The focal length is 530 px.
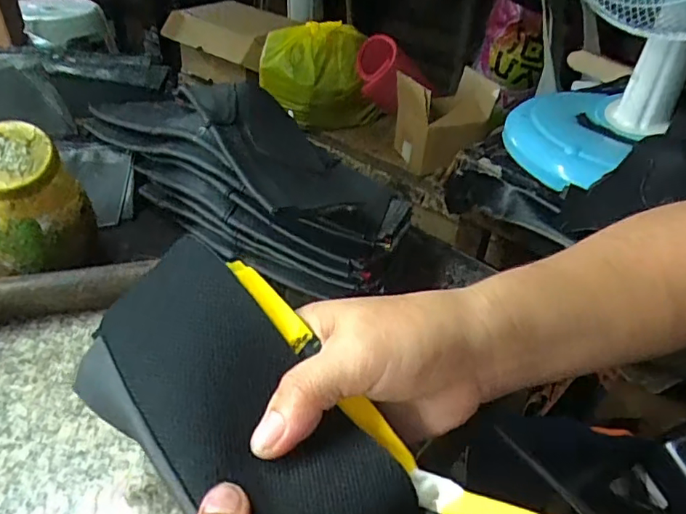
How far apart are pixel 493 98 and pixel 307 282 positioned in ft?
2.523

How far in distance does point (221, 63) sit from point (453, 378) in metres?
1.285

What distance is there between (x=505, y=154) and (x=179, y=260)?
0.598 metres

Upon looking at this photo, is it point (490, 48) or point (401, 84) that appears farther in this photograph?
point (490, 48)

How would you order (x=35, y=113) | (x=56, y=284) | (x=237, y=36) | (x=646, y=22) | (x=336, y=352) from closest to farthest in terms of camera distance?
(x=336, y=352), (x=56, y=284), (x=35, y=113), (x=646, y=22), (x=237, y=36)

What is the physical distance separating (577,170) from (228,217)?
0.457 metres

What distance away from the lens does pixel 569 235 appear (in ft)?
2.064

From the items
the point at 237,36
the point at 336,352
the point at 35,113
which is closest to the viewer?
the point at 336,352

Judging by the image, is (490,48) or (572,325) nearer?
(572,325)

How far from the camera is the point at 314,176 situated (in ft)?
1.264

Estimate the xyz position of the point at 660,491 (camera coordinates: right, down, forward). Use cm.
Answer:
(19.0, 14.1, 31.8)

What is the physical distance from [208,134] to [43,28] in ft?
4.861

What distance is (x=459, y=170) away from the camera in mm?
755

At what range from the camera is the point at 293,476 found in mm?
202

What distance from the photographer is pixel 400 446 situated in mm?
221

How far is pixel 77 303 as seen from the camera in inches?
13.11

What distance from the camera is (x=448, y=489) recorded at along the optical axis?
211mm

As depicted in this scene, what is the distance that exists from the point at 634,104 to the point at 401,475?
696 millimetres

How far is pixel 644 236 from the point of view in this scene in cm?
28.3

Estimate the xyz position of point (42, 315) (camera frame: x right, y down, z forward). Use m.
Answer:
(-0.190, 0.037, 0.337)

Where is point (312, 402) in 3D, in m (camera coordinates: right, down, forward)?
(-0.012, 0.056, 0.205)

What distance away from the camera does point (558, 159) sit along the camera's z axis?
2.235 feet

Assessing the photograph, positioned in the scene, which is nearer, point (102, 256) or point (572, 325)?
point (572, 325)
